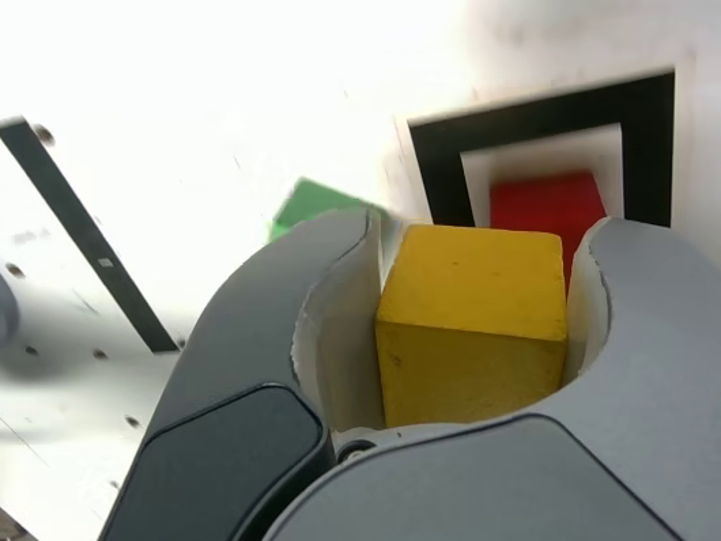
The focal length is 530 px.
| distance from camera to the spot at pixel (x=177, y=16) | 205 millimeters |
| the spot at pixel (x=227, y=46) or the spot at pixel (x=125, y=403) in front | the spot at pixel (x=227, y=46) |
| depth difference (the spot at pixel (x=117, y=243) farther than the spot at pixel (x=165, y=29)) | 72 millimeters |
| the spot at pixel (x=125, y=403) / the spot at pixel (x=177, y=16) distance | 266 millimeters |
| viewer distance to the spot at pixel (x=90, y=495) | 464 millimeters |
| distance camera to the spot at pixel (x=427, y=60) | 197 millimeters |
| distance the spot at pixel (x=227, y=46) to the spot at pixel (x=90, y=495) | 421 millimeters |
